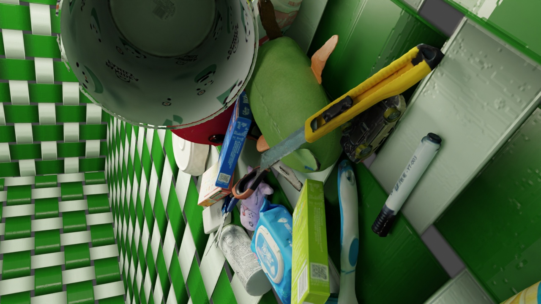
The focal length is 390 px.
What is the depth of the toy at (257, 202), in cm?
67.4
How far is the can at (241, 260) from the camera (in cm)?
70.4
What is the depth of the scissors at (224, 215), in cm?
73.8
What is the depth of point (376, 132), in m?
0.397
